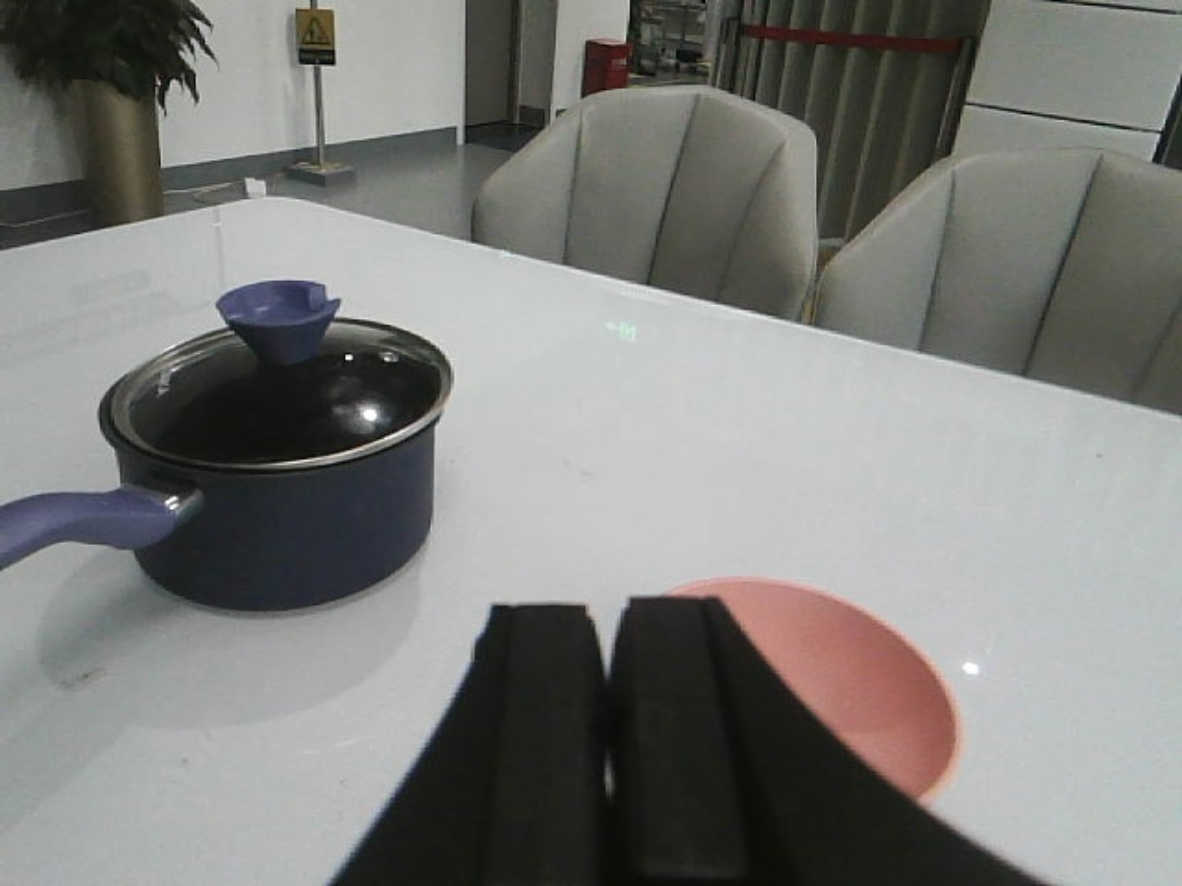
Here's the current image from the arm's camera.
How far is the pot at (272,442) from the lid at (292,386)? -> About 4.5 centimetres.
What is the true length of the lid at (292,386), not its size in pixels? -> About 16.4 centimetres.
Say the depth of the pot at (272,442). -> About 43.9 centimetres.
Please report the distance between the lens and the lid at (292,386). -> About 47.4 centimetres.
